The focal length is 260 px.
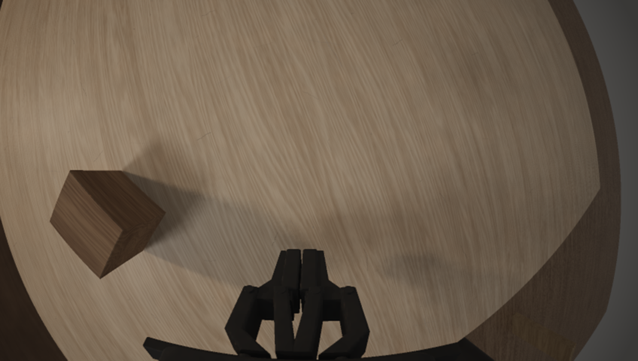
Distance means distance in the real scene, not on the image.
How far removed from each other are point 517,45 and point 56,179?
1.756 ft

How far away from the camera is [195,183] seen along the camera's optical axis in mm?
173

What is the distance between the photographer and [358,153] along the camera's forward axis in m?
0.195

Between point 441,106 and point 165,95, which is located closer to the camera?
point 165,95

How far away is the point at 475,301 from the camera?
0.227 metres

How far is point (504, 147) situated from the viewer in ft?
0.742

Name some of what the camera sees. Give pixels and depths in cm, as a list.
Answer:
- block [104, 218]: 10.4 cm

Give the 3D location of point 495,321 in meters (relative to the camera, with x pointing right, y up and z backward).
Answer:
(1.230, -0.983, -1.307)

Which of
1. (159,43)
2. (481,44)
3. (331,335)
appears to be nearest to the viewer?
(159,43)

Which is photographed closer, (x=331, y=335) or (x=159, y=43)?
(x=159, y=43)

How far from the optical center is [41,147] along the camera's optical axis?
0.140 m

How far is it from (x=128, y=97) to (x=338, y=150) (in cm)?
17.7

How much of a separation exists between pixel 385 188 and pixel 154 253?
7.55 inches

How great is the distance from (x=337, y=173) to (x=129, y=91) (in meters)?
0.183

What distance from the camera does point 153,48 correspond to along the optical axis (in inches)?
6.34

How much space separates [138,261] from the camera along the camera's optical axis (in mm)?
165

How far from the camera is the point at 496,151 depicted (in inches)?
8.79

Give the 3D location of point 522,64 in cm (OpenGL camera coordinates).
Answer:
(26.2, 14.9, -23.4)
